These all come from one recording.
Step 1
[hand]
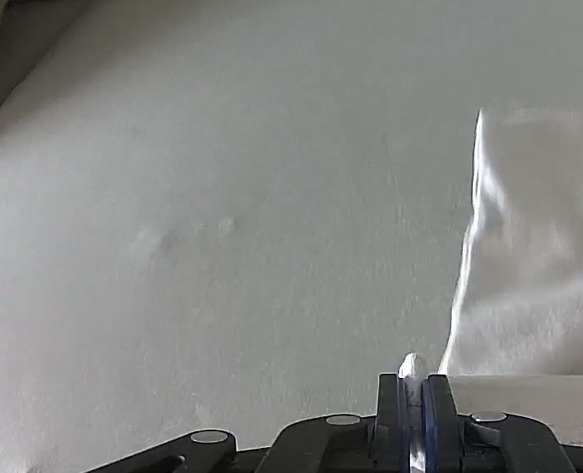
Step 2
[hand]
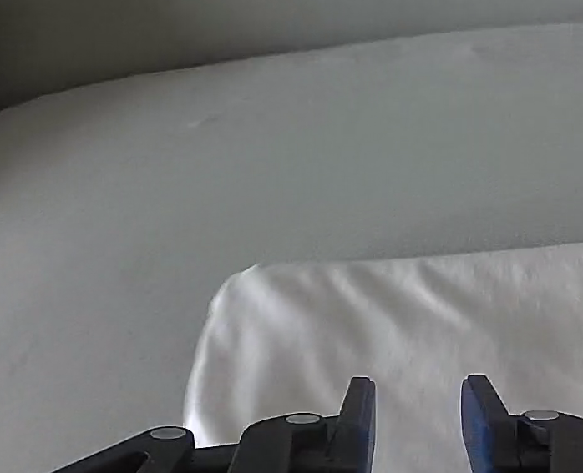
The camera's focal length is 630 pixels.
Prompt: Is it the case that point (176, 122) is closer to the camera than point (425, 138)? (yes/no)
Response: No.

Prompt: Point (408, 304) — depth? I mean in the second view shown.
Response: 0.258 m.

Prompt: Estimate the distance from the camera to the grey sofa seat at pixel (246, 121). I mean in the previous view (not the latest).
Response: 0.369 m.

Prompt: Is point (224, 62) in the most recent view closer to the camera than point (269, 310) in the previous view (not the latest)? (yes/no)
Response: No.

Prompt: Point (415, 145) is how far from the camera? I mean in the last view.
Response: 0.359 m.

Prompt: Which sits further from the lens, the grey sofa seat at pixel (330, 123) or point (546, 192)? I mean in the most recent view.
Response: The grey sofa seat at pixel (330, 123).

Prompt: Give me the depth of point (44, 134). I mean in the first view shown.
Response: 0.437 m.

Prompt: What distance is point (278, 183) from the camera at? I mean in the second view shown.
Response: 0.361 m.

